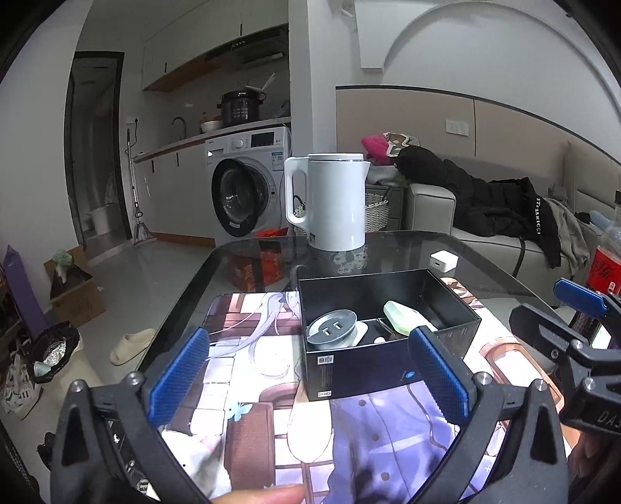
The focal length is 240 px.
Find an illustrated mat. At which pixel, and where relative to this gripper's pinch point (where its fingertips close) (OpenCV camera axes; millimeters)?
(252, 349), offset (-68, 77, 139)

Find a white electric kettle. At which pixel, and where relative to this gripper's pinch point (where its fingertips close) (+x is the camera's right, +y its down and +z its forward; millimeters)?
(334, 202), offset (56, -158, 387)

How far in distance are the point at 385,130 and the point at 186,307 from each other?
1.649m

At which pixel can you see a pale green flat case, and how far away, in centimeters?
(404,319), 24.7 centimeters

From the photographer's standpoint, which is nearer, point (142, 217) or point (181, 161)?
point (181, 161)

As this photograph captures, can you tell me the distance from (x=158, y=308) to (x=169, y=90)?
95.57 inches

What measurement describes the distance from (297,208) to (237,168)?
43.4 cm

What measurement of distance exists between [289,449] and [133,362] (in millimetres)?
890

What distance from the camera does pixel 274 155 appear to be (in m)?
1.231

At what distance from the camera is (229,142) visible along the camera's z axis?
1.282 m

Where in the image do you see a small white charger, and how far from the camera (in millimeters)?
(443,262), 429 millimeters

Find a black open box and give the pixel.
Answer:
(388, 330)

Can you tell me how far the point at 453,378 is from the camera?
6.6cm

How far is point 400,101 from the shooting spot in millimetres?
1331

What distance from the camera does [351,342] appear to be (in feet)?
0.756

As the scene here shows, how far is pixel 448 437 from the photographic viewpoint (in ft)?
0.464

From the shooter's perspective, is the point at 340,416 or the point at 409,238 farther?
the point at 409,238

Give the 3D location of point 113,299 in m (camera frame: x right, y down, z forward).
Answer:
(-1.217, 0.260, 1.097)

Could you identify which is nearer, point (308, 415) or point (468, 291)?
point (308, 415)

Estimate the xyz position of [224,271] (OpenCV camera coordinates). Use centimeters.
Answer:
(-17.9, 2.9, 48.2)

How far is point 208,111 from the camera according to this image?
1.837 meters

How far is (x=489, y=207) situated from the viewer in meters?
0.886
